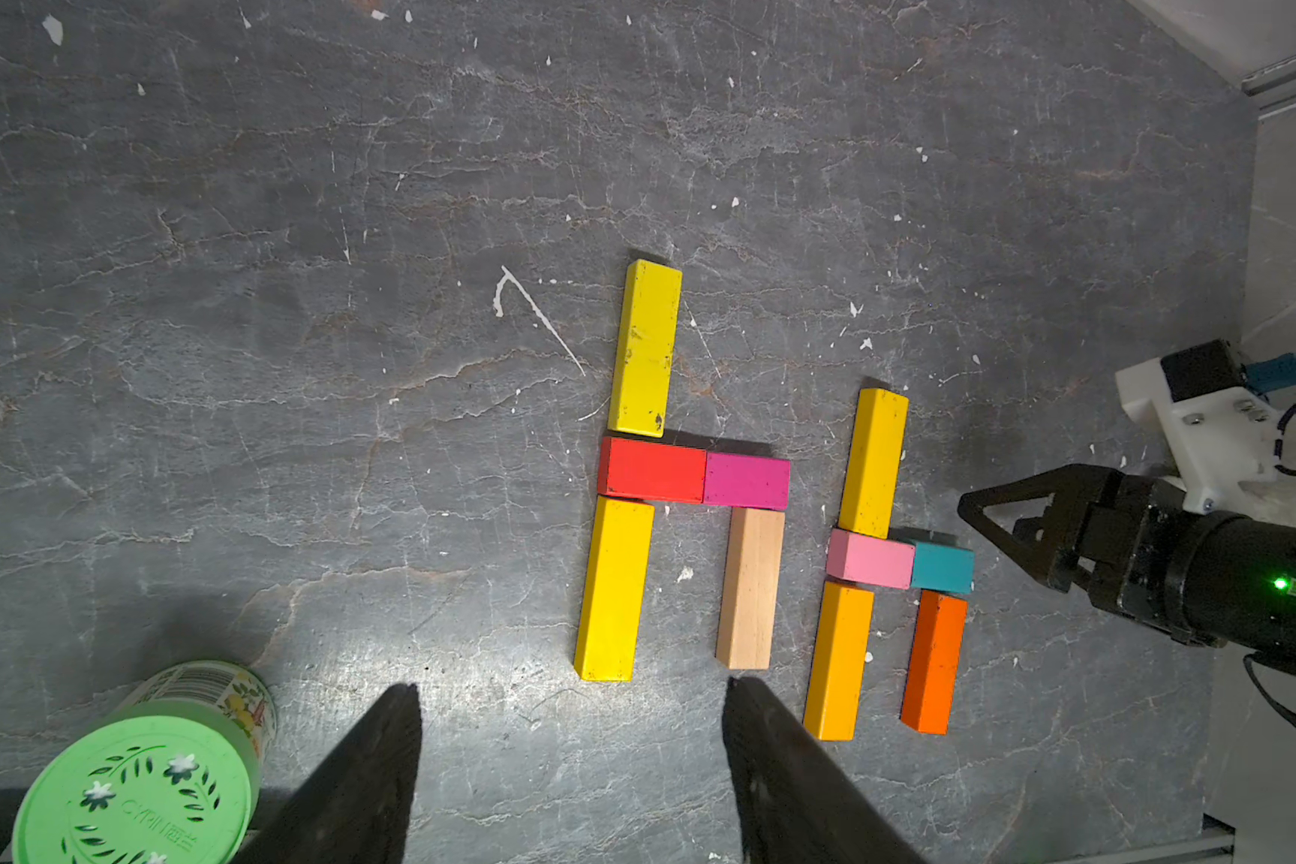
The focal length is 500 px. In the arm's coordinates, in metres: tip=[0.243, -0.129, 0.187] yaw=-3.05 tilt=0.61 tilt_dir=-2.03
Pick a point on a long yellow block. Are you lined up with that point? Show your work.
Long yellow block: pixel (623, 517)
Spot straight below the gripper: (459, 553)
Gap right in the image ~ 0.085 m
Gap up in the image ~ 0.015 m
Image right, in the arm's axes = (cos(yaw), sin(yaw)) = (cos(-3.05), sin(-3.05)) = (-0.996, -0.091)
Image up, in the arm's axes = (-sin(yaw), cos(yaw)) = (0.091, -0.996)
Move = gap right * image right + gap up * image up = 0.085 * (-0.996, -0.091) + 0.015 * (0.091, -0.996) = (-0.083, -0.023) m
New position = tip + move = (0.243, -0.129) + (-0.083, -0.023) = (0.160, -0.152) m
Length of the move = sqrt((-0.083)**2 + (-0.023)**2) = 0.086 m
Lined up (within 0.02 m)? 0.086 >= 0.02, so no
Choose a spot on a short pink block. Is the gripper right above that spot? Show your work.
Short pink block: pixel (868, 561)
Spot straight below the gripper: (459, 553)
Gap right in the image ~ 0.259 m
Gap up in the image ~ -0.020 m
Image right, in the arm's axes = (cos(yaw), sin(yaw)) = (cos(-3.05), sin(-3.05)) = (-0.996, -0.091)
Image up, in the arm's axes = (-sin(yaw), cos(yaw)) = (0.091, -0.996)
Move = gap right * image right + gap up * image up = 0.259 * (-0.996, -0.091) + (-0.020) * (0.091, -0.996) = (-0.260, -0.004) m
New position = tip + move = (0.243, -0.129) + (-0.260, -0.004) = (-0.017, -0.133) m
Length of the move = sqrt((-0.260)**2 + (-0.004)**2) = 0.260 m
Lined up (within 0.02 m)? 0.260 >= 0.02, so no
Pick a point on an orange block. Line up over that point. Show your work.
Orange block: pixel (943, 611)
Spot straight below the gripper: (459, 553)
Gap right in the image ~ 0.330 m
Gap up in the image ~ -0.057 m
Image right, in the arm's axes = (cos(yaw), sin(yaw)) = (cos(-3.05), sin(-3.05)) = (-0.996, -0.091)
Image up, in the arm's axes = (-sin(yaw), cos(yaw)) = (0.091, -0.996)
Move = gap right * image right + gap up * image up = 0.330 * (-0.996, -0.091) + (-0.057) * (0.091, -0.996) = (-0.334, 0.027) m
New position = tip + move = (0.243, -0.129) + (-0.334, 0.027) = (-0.091, -0.102) m
Length of the move = sqrt((-0.334)**2 + 0.027**2) = 0.335 m
Lined up to begin with (within 0.02 m)? 0.335 >= 0.02, so no
